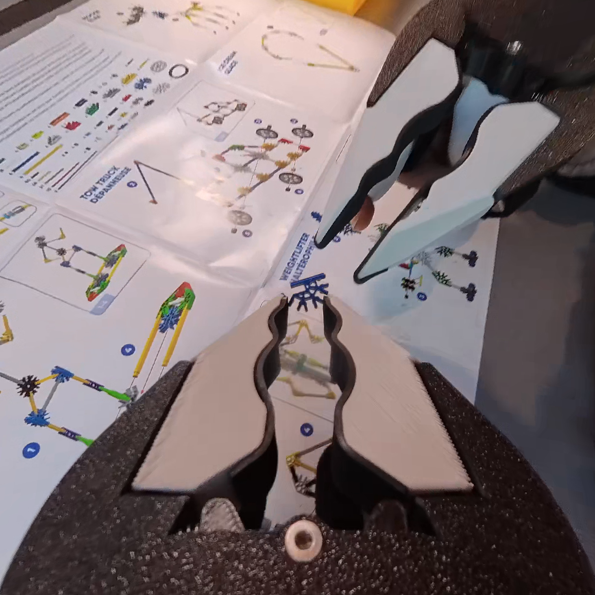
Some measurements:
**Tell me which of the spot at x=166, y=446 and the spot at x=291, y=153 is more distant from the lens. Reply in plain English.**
The spot at x=291, y=153.

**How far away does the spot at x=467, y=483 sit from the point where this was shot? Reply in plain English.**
Estimated at 6.0 centimeters.

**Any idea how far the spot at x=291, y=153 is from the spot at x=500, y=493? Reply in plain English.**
They're about 27.5 centimeters apart.

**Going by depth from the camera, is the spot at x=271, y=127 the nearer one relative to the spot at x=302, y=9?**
yes

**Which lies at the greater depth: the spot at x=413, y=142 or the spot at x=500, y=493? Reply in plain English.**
The spot at x=413, y=142 lies farther out.

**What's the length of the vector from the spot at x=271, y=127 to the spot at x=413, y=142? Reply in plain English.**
Close to 15.6 centimeters.

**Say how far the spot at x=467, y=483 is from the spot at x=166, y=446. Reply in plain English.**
Somewhere around 6.3 centimeters.

